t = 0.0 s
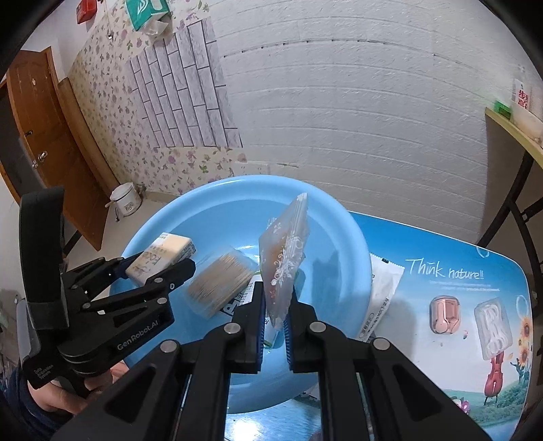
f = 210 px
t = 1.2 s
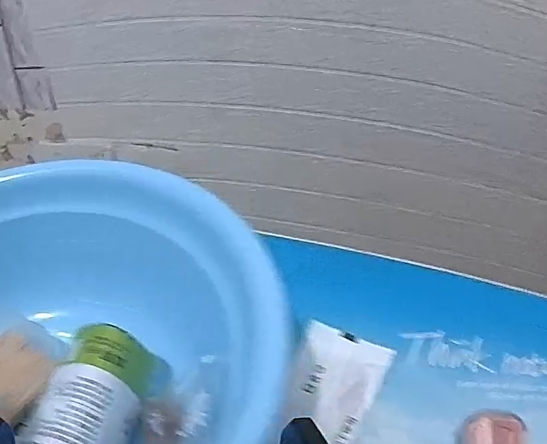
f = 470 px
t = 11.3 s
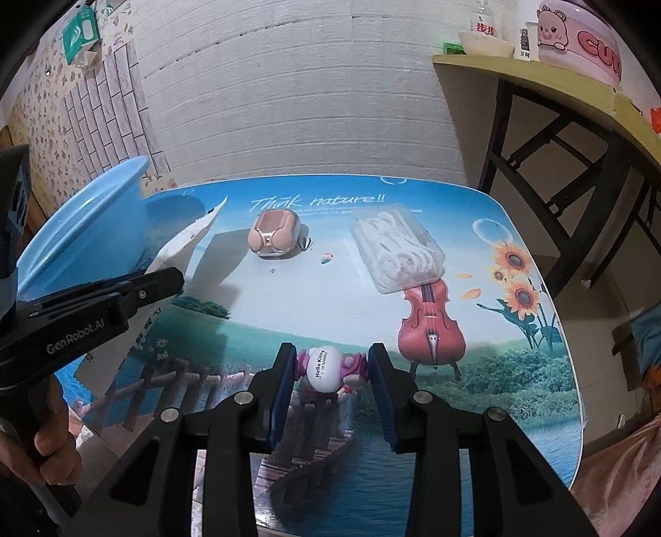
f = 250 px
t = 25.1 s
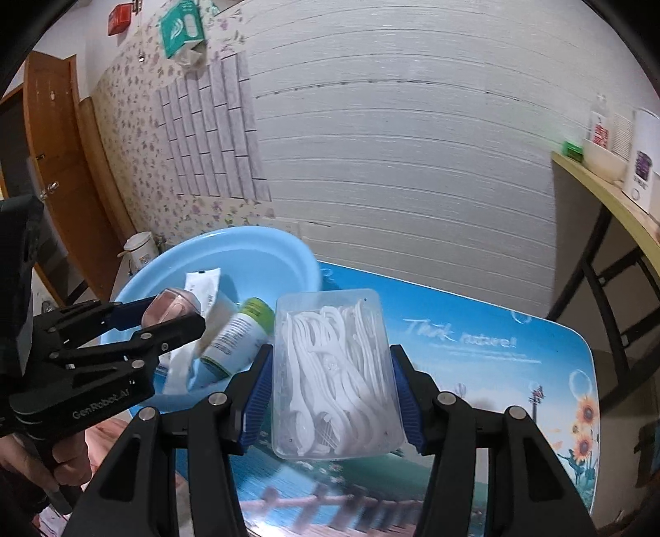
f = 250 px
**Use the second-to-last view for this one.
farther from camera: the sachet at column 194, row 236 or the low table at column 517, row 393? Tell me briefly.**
That's the sachet.

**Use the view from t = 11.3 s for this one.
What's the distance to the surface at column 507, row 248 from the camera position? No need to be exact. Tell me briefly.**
I'd say 208 mm.

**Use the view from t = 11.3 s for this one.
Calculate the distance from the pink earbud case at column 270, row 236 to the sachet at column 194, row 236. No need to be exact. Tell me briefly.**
My estimate is 61 mm.

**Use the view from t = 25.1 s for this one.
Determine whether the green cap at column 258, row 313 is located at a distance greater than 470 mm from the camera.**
no

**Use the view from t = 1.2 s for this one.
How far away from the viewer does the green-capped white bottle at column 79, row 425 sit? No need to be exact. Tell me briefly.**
Depth: 177 mm.

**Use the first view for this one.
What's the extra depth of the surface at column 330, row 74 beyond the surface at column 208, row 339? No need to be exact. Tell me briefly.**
The surface at column 330, row 74 is farther by 409 mm.

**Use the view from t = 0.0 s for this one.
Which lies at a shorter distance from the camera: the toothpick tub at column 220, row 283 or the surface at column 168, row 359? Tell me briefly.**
The surface at column 168, row 359, it seems.

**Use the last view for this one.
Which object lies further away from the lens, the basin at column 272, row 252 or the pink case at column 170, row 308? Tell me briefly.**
The basin, I'd say.

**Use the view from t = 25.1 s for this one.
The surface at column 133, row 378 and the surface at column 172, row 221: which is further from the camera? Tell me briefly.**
The surface at column 172, row 221 sits farther back.

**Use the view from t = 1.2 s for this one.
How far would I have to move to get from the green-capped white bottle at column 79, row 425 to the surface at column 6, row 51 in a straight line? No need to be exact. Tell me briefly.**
It's about 819 mm.

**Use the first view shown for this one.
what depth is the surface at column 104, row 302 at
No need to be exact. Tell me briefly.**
The camera is 101 mm from the surface at column 104, row 302.

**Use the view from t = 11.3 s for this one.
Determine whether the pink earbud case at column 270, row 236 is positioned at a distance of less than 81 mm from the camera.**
no

